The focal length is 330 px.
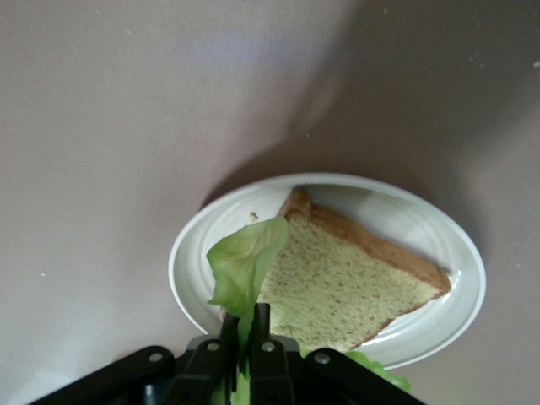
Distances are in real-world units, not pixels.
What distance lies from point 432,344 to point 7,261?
0.353 meters

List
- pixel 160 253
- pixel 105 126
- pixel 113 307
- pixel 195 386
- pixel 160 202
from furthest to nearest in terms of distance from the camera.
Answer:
pixel 113 307
pixel 160 253
pixel 160 202
pixel 105 126
pixel 195 386

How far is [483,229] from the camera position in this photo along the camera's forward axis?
0.638 ft

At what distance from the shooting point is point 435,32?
13.5cm

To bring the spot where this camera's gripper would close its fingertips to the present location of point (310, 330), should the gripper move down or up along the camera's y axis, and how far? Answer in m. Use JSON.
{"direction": "down", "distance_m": 0.032}

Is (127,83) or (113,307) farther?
(113,307)

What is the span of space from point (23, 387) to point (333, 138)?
0.605 metres

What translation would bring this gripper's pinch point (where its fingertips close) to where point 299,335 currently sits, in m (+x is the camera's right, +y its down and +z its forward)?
(0.031, 0.037, 0.076)

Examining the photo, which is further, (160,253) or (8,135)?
(160,253)

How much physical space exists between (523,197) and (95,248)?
29.0 cm

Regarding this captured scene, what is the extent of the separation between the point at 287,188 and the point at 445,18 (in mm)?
104

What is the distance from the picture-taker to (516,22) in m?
0.129

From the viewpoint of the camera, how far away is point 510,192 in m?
0.177

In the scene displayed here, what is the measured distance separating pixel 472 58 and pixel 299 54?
0.244 feet

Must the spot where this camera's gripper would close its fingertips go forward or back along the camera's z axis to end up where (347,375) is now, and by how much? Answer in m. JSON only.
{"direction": "back", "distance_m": 0.063}

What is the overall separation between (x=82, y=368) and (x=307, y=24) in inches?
18.67

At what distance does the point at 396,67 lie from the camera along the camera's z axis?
0.146 m

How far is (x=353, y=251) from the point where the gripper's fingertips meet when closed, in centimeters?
6.9

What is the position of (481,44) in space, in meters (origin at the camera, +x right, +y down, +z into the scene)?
(0.088, -0.067, 0.135)

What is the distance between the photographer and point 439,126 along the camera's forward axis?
15.9 cm

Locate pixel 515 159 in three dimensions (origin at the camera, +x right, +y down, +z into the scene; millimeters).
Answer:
(124, -23, 164)

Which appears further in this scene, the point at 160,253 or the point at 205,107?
the point at 160,253

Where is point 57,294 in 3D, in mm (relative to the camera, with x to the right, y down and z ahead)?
(-203, 85, 306)

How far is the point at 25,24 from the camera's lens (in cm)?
15.5

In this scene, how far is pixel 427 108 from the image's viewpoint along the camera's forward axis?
0.508 feet

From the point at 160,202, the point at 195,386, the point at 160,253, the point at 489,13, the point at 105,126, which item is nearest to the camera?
the point at 195,386

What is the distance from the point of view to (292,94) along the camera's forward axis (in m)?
0.159
